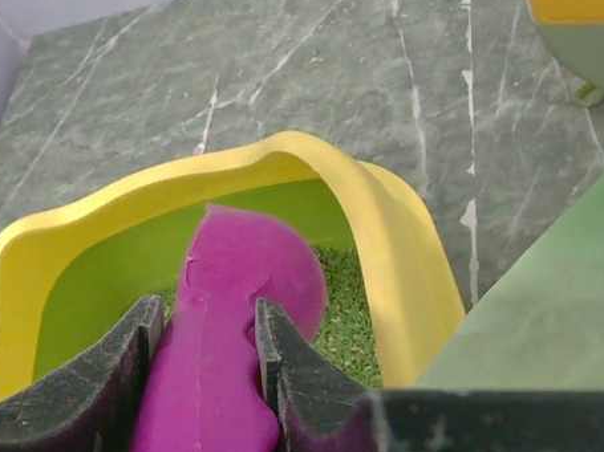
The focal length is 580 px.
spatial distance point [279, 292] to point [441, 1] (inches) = 15.8
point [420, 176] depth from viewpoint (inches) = 17.1
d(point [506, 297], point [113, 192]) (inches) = 10.1
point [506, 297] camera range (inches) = 4.7
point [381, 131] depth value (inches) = 18.2
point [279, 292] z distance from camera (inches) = 7.0
